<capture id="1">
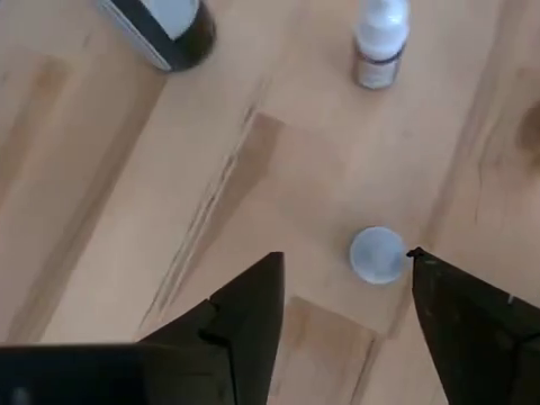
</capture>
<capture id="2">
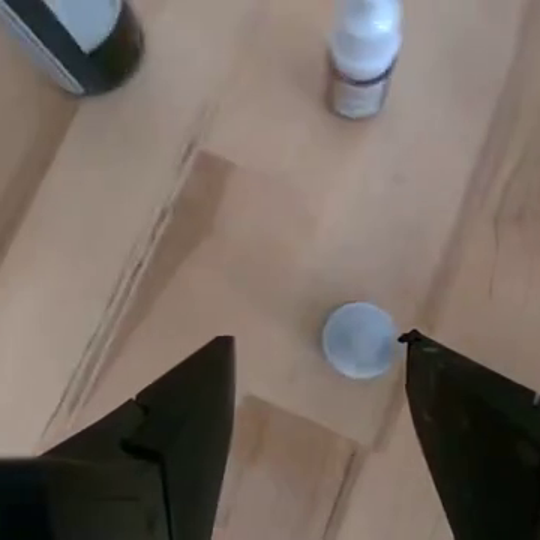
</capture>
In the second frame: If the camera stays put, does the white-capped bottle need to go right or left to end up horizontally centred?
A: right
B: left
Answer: B
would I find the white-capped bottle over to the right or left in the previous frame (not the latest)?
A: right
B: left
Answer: A
